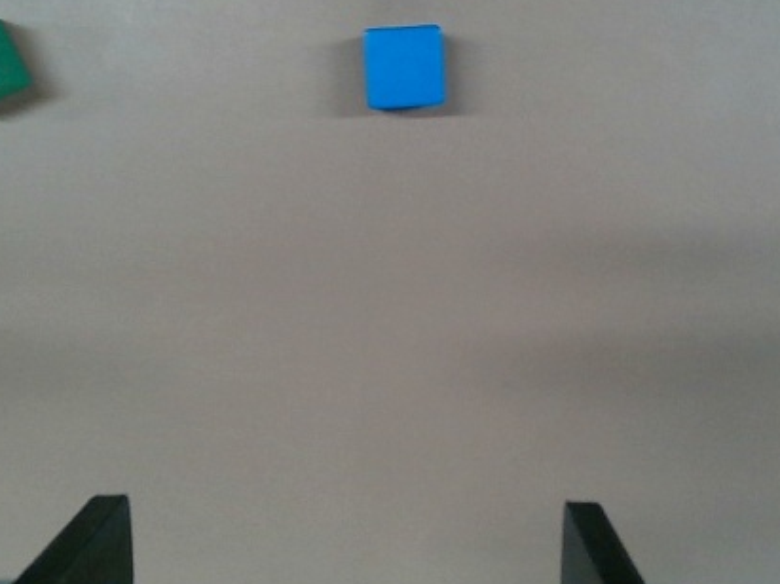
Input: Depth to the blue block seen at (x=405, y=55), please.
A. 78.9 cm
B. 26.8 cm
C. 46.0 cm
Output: C
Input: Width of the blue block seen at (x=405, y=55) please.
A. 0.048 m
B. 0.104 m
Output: A
